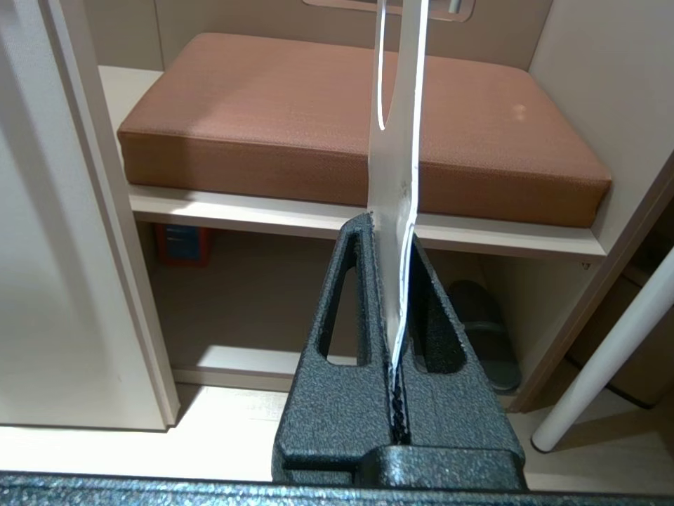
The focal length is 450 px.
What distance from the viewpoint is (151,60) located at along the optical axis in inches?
37.96

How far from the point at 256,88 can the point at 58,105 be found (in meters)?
0.347

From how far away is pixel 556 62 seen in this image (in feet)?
2.761

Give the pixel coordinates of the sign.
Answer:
[396,133]

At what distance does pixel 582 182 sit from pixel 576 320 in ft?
0.745

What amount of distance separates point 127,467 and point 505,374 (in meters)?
0.694

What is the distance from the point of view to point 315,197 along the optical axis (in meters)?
0.656

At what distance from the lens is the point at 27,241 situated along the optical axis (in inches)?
20.61

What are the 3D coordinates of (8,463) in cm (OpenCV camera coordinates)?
(-54.6, 34.9, 73.9)

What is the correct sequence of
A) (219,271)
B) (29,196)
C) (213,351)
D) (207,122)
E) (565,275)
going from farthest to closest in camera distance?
(219,271) → (213,351) → (565,275) → (207,122) → (29,196)

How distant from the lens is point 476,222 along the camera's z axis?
0.665 meters

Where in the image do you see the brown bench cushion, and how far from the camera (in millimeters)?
[273,119], 641 millimeters

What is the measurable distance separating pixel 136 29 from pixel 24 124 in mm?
608

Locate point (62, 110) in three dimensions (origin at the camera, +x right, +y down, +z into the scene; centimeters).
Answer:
(-25.9, -13.4, 42.2)

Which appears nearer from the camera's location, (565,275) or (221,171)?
(221,171)

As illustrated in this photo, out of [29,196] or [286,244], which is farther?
[286,244]

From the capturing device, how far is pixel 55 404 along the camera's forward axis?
0.748 meters

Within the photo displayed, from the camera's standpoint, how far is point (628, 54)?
63.0 cm

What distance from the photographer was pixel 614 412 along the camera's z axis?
940 mm
